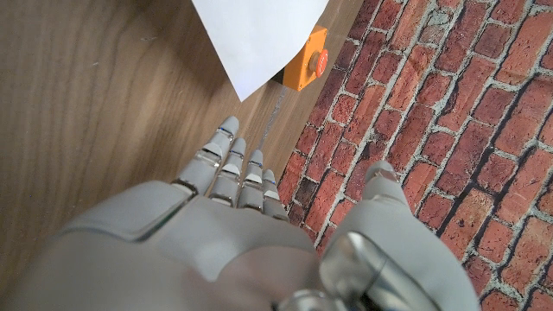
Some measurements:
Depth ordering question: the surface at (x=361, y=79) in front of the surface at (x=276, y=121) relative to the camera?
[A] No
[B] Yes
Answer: A
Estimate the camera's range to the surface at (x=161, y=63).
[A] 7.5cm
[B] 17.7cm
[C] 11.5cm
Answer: B
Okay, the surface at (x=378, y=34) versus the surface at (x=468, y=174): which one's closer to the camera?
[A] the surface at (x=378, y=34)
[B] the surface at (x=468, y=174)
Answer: B
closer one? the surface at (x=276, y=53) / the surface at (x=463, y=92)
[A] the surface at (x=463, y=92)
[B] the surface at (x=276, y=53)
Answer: B
